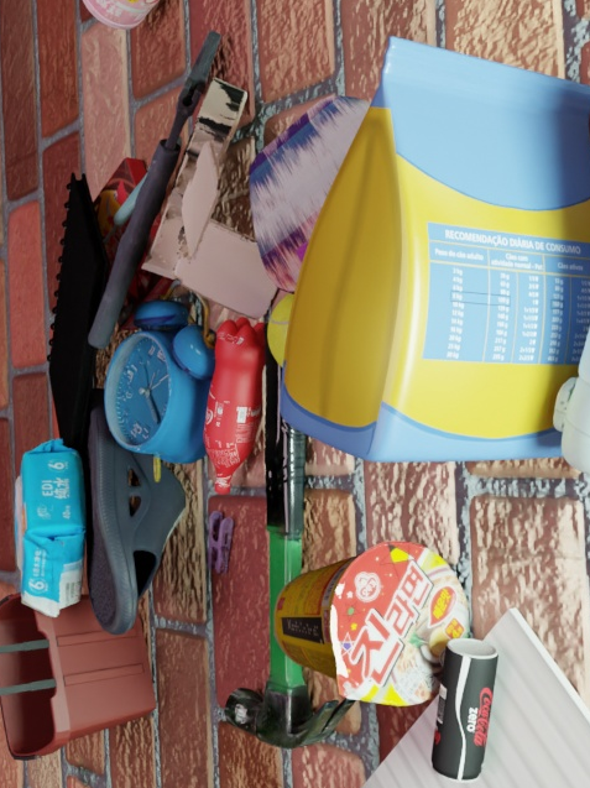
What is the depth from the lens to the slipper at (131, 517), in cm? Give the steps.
Edge pixels: (100, 402), (104, 629)
True size parallel to the image plane ≈ 20.2 cm
Size in pixels = √((104 − 100)² + (629 − 402)²) = 227 px
Focal length ≈ 1130 px
Distance from the camera = focal length × true size ÷ size in pixels = 1130 × 20.2 ÷ 227 = 100.6 cm
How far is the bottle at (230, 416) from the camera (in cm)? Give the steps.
Edge pixels: (246, 317), (223, 494)
True size parallel to the image plane ≈ 14.0 cm
Size in pixels = √((246 − 223)² + (494 − 317)²) = 178 px
Distance from the camera = focal length × true size ÷ size in pixels = 1130 × 14.0 ÷ 178 = 88.9 cm
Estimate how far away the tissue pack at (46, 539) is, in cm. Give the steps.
Edge pixels: (47, 441), (54, 617)
True size parallel to the image plane ≈ 15.7 cm
Size in pixels = √((54 − 47)² + (617 − 441)²) = 176 px
Distance from the camera = focal length × true size ÷ size in pixels = 1130 × 15.7 ÷ 176 = 100.8 cm
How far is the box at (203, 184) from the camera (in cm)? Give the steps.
Edge pixels: (249, 94), (183, 286)
True size parallel to the image plane ≈ 15.7 cm
Size in pixels = √((249 − 183)² + (286 − 94)²) = 203 px
Distance from the camera = focal length × true size ÷ size in pixels = 1130 × 15.7 ÷ 203 = 87.4 cm
